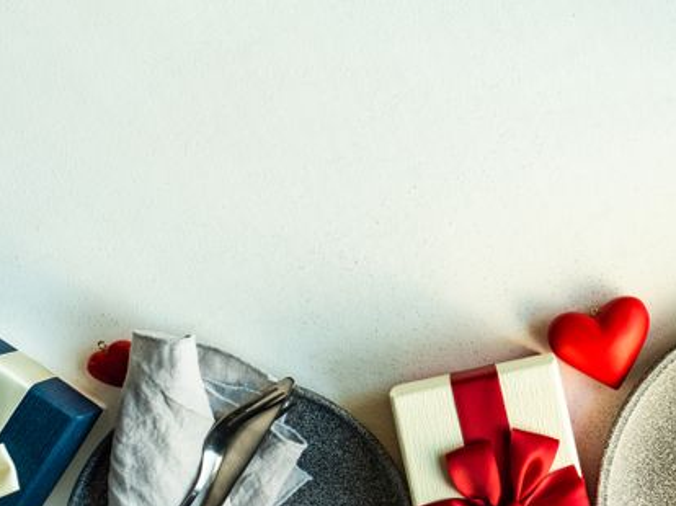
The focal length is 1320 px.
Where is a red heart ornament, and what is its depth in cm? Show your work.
Location: (601, 340)
Opposite edges: (554, 351), (647, 327)
Span in the image = √((647 − 554)² + (351 − 327)²) = 96 px
Actual span ≈ 5.5 cm
Distance from the camera = focal length × actual span / span in the image = 1320 × 5.5 / 96 = 75.6 cm
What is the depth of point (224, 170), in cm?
78.4
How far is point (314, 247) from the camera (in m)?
0.78
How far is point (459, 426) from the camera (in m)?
0.71
